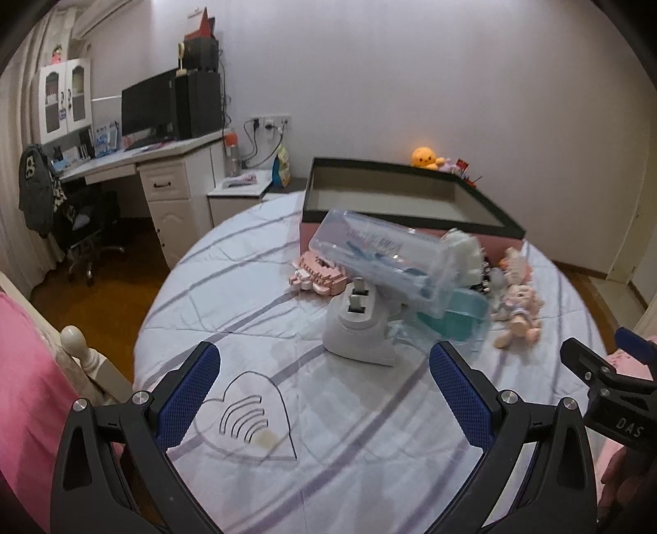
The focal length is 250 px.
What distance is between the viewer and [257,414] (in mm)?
135

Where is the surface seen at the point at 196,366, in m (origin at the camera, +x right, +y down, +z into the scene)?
(-0.049, 0.037, 0.084)

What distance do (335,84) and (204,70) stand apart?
2.330ft

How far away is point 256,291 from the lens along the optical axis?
8.93 inches

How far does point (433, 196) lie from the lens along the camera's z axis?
44.6 cm

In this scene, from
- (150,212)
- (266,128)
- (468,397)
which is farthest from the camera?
(266,128)

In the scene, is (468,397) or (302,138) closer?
(468,397)

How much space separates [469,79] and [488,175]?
0.63 metres

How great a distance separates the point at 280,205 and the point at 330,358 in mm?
277

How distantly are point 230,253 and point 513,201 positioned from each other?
1.83m

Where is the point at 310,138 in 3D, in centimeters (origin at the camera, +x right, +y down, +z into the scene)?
(-6.9, -75.9, 131.5)

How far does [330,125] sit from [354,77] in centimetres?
32.1

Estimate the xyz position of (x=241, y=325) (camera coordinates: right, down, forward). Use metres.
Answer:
(-0.065, 0.044, 0.193)

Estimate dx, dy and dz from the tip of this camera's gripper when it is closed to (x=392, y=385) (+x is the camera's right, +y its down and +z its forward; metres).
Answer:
(0.048, 0.044, 0.026)

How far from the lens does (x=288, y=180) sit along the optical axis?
136.4 cm

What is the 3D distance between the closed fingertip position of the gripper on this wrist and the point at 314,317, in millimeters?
77

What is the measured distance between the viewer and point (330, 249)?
15.5 cm

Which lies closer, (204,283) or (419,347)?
(419,347)

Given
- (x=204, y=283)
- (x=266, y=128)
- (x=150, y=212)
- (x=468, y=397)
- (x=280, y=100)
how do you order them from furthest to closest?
1. (x=266, y=128)
2. (x=280, y=100)
3. (x=150, y=212)
4. (x=204, y=283)
5. (x=468, y=397)

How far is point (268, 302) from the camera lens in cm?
21.6

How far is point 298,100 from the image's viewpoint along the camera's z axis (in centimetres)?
117.9

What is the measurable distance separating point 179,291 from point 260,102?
1407 millimetres

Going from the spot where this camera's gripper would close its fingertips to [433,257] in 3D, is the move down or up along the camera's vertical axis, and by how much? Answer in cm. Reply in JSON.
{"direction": "up", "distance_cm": 4.2}

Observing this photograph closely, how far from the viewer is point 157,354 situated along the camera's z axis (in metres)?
0.16

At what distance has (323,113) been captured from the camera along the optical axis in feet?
4.00

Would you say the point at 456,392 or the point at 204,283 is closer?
the point at 456,392

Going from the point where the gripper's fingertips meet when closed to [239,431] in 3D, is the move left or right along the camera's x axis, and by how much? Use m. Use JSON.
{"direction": "left", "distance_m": 0.050}
